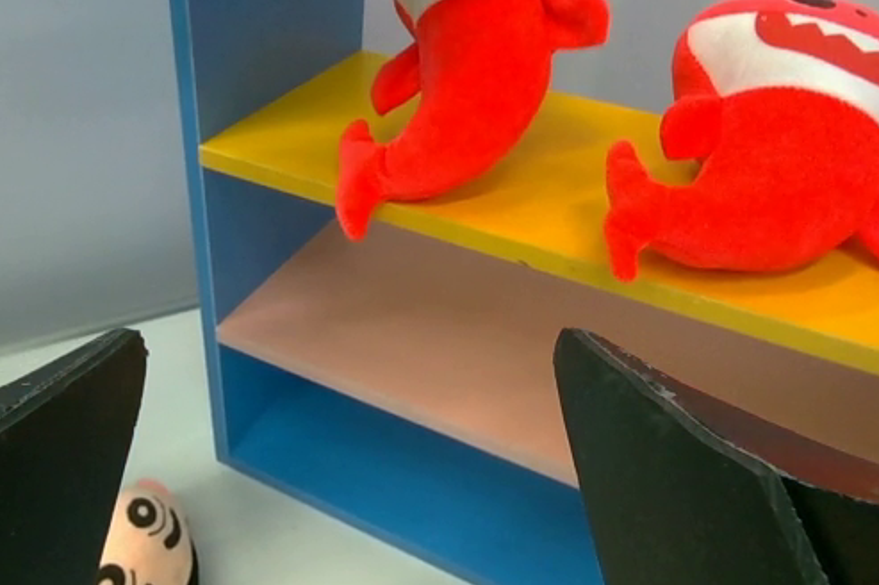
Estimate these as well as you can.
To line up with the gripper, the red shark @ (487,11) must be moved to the left in this image.
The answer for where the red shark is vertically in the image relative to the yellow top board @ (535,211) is up.
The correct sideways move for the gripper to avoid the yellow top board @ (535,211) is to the left.
